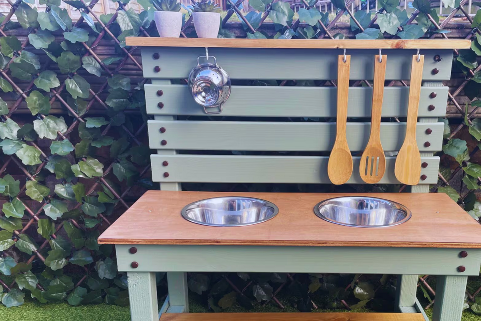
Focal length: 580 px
Measure the width of the silver hanging pot from the image. Answer in cm. No need to be exact.
The silver hanging pot: about 9 cm.

Which is larger in absolute terms, the silver hanging pot or the stainless steel bowl at <361, 211>?
my pick is the stainless steel bowl

how big is the wooden spoon at <341, 145> lengthwise
Answer in cm. No need to be exact.
Approximately 30 cm.

What's the camera depth reading for the stainless steel bowl at <361, 211>? Answer in cm. No need to be exact.
The depth is 134 cm.

